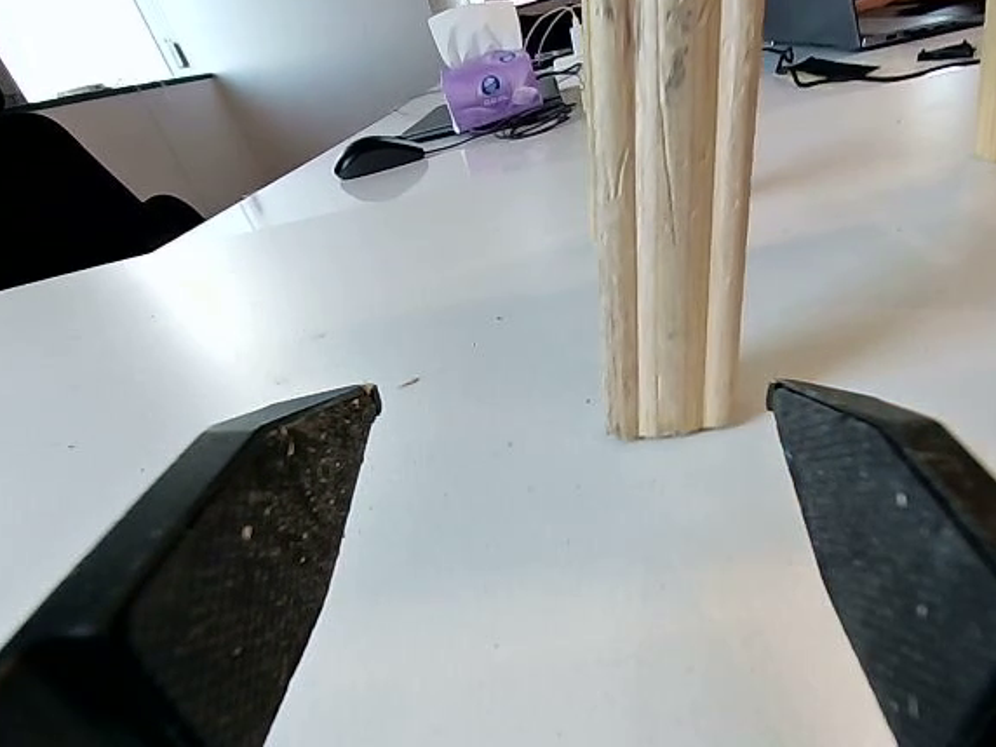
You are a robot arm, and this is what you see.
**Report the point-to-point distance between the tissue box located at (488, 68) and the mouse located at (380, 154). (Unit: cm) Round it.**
Approx. 17 centimetres.

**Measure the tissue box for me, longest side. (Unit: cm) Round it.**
Approx. 12 centimetres.

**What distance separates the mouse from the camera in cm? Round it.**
Approx. 65 centimetres.

